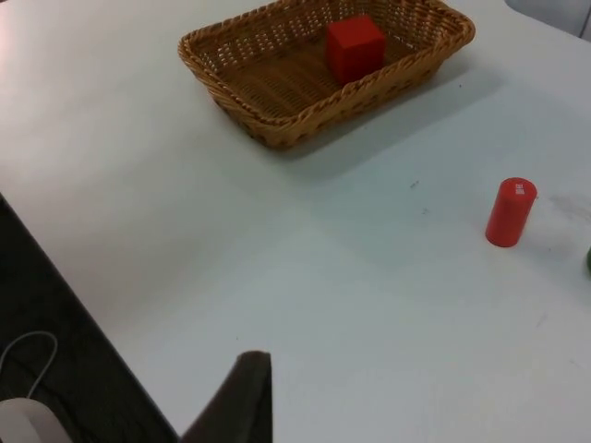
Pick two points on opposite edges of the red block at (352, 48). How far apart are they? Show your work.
Physical size ≈ 7.0 cm
Edges: (326, 57), (384, 38)
Apparent size = sqrt((384 - 326)^2 + (57 - 38)^2) = 61 px
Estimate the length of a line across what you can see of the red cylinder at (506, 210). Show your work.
Physical size ≈ 2.8 cm
Edges: (493, 206), (526, 217)
Apparent size = sqrt((526 - 493)^2 + (217 - 206)^2) = 35 px
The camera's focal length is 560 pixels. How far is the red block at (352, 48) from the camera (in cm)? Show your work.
Distance from the camera = focal length * physical size / apparent size = 560 * 7.0 / 61 = 64.3 cm
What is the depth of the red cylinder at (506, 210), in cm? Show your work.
Distance from the camera = focal length * physical size / apparent size = 560 * 2.8 / 35 = 44.8 cm
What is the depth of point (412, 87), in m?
0.64
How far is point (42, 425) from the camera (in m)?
0.67
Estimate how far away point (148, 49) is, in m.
0.73
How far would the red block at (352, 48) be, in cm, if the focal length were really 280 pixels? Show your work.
Distance from the camera = focal length * physical size / apparent size = 280 * 7.0 / 61 = 32.1 cm
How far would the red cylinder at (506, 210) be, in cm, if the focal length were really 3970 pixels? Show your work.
Distance from the camera = focal length * physical size / apparent size = 3970 * 2.8 / 35 = 317.6 cm
